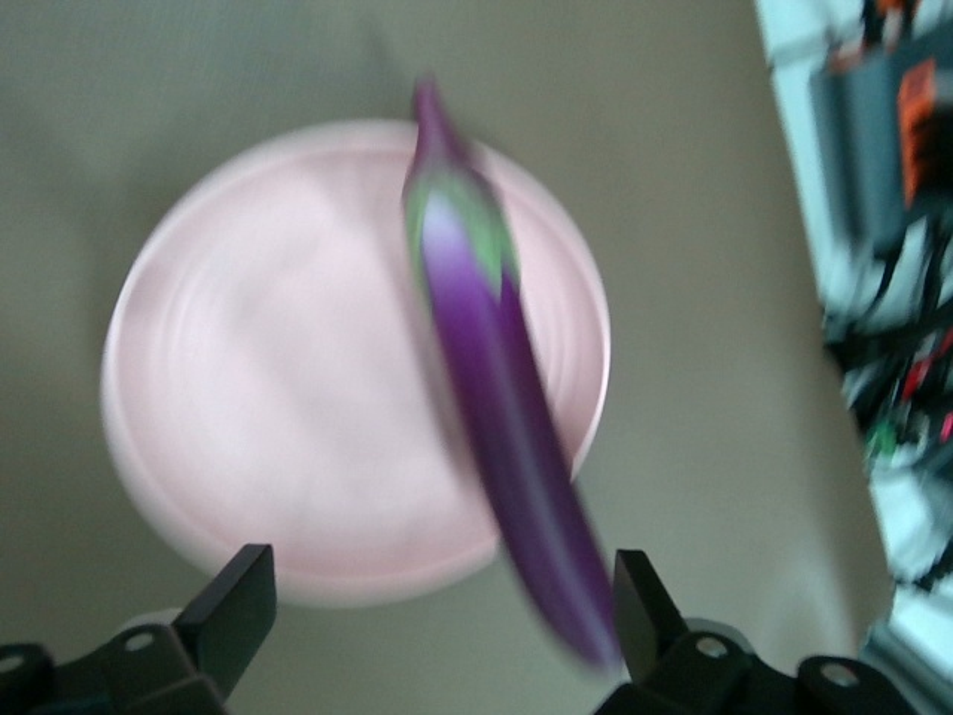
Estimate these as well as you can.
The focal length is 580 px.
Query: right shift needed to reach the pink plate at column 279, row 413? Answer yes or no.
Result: No.
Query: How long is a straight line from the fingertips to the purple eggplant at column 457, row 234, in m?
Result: 0.109 m.
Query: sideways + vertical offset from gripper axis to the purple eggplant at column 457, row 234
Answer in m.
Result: Right 0.002 m; up 0.102 m.
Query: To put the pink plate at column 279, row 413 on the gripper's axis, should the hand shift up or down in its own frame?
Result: Up.
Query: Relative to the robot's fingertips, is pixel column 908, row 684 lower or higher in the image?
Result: Lower.
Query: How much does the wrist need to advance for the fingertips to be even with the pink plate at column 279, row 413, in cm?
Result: 8.2 cm.
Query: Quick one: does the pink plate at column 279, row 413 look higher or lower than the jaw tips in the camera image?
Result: Higher.
